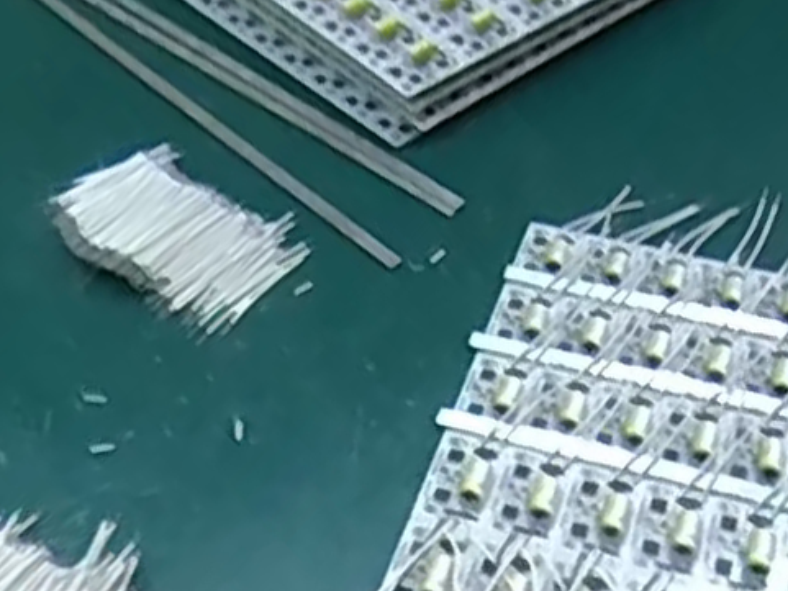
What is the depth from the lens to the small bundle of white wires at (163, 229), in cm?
42.4
